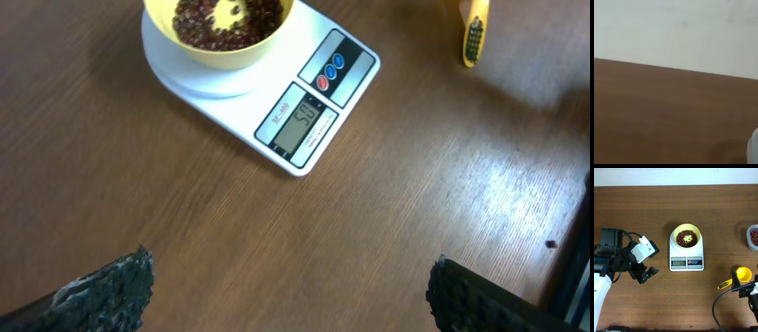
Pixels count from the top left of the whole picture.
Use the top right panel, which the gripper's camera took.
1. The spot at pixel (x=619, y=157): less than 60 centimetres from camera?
yes
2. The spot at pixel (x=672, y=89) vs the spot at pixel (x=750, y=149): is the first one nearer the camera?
no
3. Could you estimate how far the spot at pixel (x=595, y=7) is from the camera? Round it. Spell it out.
sixty-one centimetres
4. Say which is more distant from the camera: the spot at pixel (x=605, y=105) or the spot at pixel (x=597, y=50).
the spot at pixel (x=597, y=50)
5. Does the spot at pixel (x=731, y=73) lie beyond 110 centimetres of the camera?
no
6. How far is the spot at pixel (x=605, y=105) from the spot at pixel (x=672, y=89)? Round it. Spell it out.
thirteen centimetres
